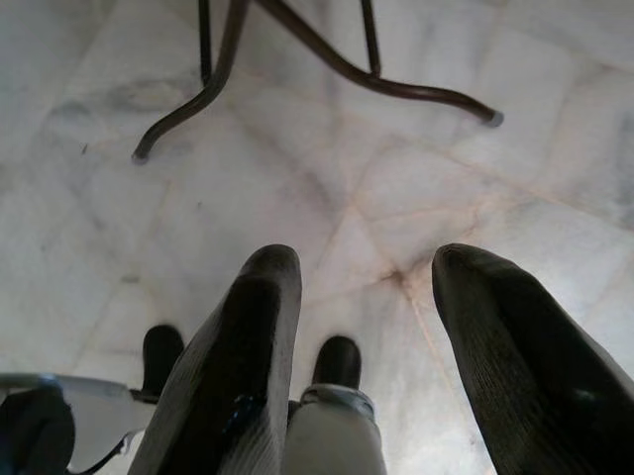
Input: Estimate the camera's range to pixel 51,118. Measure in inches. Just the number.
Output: 32.7
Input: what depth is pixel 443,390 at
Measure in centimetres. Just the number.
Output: 61.6
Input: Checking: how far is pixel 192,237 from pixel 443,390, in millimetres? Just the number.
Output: 485
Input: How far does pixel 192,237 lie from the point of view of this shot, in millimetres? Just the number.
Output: 707
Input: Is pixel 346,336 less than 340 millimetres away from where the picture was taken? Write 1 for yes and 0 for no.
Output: 0
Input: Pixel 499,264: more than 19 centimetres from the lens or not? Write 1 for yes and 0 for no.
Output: 0
